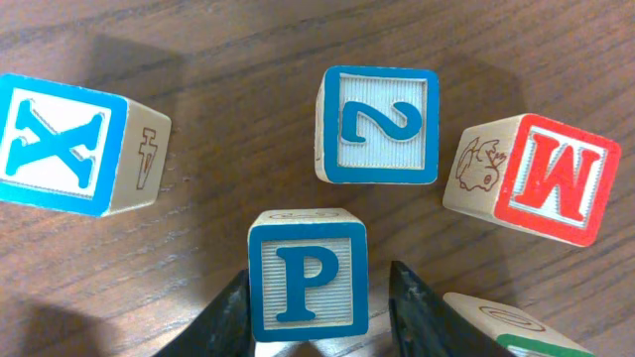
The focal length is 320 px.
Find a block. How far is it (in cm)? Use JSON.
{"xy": [84, 138], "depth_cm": 7.7}
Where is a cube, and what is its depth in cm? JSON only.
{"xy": [378, 102], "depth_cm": 8.3}
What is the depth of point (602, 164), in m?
0.086
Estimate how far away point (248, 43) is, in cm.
11.0
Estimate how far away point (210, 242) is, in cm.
10.9
